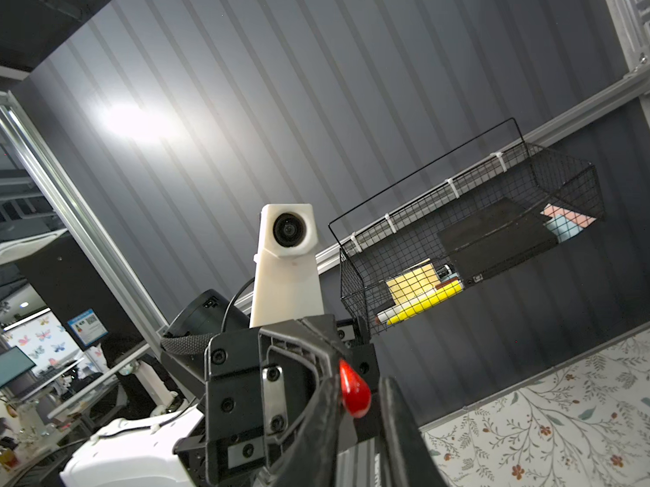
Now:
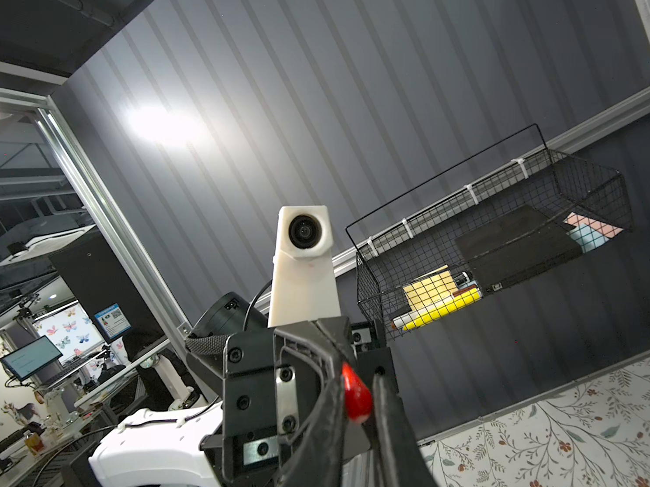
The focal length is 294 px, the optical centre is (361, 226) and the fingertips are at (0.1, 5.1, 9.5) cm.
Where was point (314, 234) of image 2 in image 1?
[298, 233]
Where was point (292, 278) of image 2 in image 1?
[276, 277]
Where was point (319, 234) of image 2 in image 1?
[303, 232]
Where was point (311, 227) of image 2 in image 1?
[295, 225]
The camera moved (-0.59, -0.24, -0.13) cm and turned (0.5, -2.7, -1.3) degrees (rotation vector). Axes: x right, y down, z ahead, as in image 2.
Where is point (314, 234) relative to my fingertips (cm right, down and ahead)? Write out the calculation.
In image 1: (298, 233)
Lens distortion: small, but non-square pixels can throw off triangulation
Depth ≈ 18.3 cm
Right of the camera = (x − centre x) × depth ÷ focal length = (314 − 361) × 18.3 ÷ 294 = -2.9 cm
Down from the camera = (y − centre y) × depth ÷ focal length = (234 − 226) × 18.3 ÷ 294 = 0.5 cm
Offset = (right, down, depth) − fingertips = (-2.9, 0.5, 18.3) − (0.1, 5.1, 9.5) = (-3.0, -4.6, 8.8) cm
Between the fingers? no
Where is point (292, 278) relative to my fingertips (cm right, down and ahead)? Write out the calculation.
In image 1: (276, 277)
Lens distortion: small
Corrected for the turn = (276, 277) rotated by (-0.5, 2.7, 1.3) degrees = (290, 277)
Disparity in x = 290 − 292 = -2 px, too small to triangulate
Depth ≈ 17.4 cm
Right of the camera ≈ -4.1 cm
Down from the camera ≈ 2.9 cm
Offset = (right, down, depth) − fingertips = (-4.1, 2.9, 17.4) − (0.1, 5.1, 9.5) = (-4.2, -2.2, 7.9) cm
Between the fingers? no
